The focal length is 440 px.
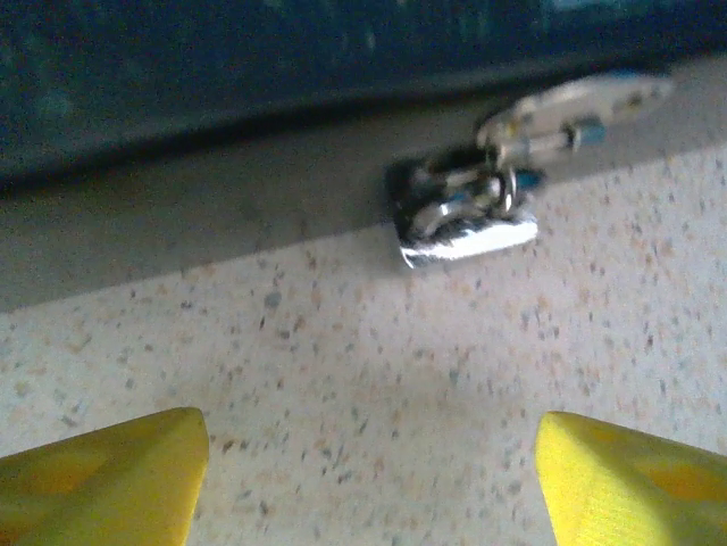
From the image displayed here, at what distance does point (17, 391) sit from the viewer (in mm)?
109

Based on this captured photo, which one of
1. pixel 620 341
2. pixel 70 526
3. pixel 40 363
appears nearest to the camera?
pixel 70 526

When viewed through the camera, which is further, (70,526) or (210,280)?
(210,280)

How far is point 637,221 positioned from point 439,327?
2.81 inches

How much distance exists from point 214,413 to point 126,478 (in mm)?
50

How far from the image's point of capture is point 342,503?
0.117 meters

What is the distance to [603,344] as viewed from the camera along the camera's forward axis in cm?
13.0

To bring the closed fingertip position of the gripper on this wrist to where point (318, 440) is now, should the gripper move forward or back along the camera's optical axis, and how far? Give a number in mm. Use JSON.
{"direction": "forward", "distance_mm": 25}

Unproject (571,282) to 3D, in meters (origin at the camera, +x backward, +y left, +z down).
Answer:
(-0.131, -0.062, 0.003)

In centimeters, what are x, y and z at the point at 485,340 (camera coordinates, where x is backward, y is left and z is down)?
(-12.6, -3.5, 1.9)

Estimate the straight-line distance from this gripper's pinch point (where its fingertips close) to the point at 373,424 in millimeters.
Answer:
28

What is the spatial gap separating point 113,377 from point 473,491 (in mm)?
101

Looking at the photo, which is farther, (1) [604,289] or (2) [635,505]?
(1) [604,289]

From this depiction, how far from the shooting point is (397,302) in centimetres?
12.3

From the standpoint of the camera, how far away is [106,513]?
0.061 m

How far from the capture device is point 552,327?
0.129m

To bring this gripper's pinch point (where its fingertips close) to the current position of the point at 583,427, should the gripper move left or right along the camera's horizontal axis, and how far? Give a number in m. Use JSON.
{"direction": "right", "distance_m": 0.039}

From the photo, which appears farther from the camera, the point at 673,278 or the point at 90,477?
the point at 673,278

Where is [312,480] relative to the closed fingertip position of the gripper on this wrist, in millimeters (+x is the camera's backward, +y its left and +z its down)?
(-24, 15, 21)

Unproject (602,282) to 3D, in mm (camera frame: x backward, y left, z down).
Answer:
(-132, -72, 3)

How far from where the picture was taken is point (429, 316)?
0.408ft

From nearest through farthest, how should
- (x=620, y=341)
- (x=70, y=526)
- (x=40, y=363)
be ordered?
(x=70, y=526) → (x=40, y=363) → (x=620, y=341)

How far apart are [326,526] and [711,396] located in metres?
0.121

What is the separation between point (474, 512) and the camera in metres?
0.121

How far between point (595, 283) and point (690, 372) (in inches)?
1.59

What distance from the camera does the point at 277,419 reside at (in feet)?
0.383

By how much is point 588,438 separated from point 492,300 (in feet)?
0.182
